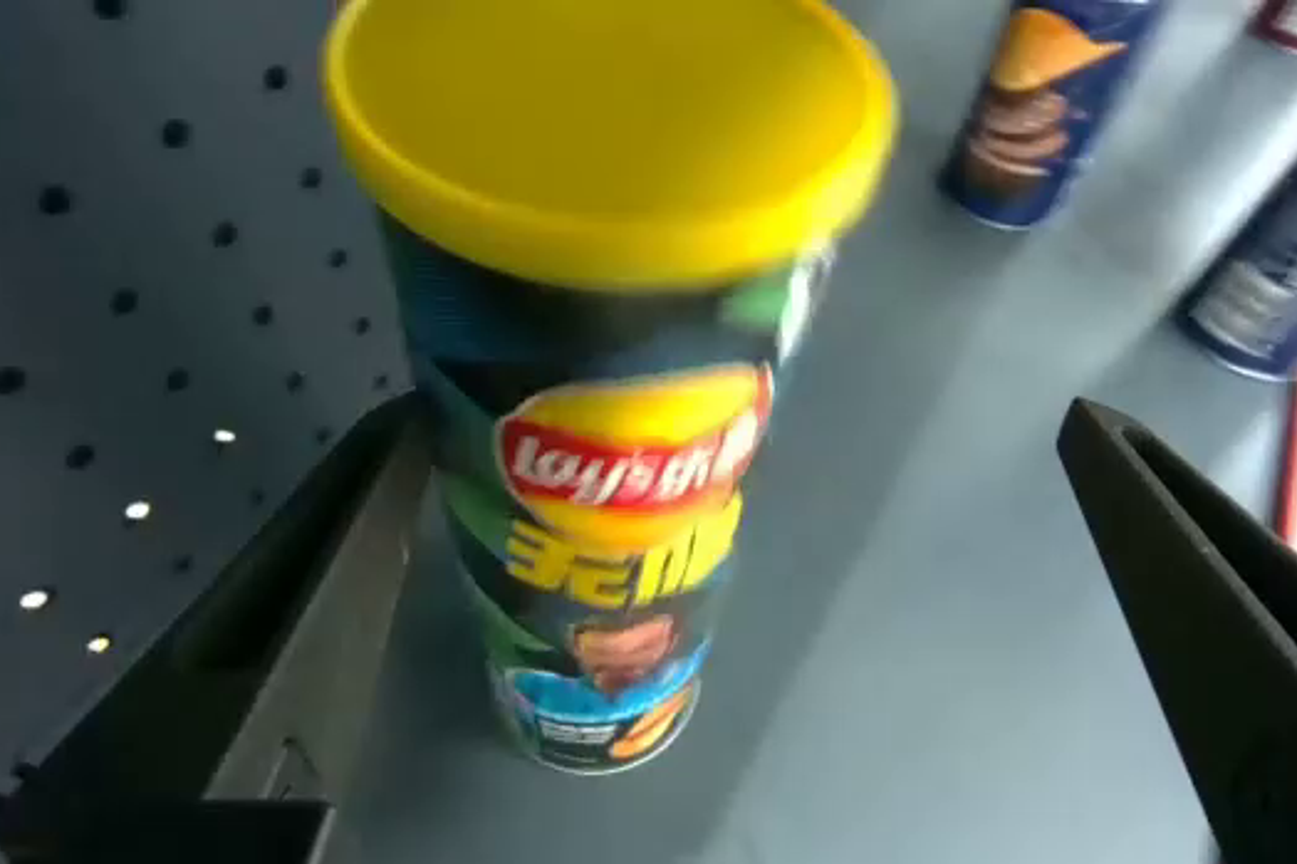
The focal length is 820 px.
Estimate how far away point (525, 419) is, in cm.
11.3
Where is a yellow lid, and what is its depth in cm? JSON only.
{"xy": [620, 144], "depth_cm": 9.7}
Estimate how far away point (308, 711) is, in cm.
8.6
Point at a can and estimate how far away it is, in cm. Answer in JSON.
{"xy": [1065, 58], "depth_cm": 34.5}
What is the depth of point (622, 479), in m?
0.122
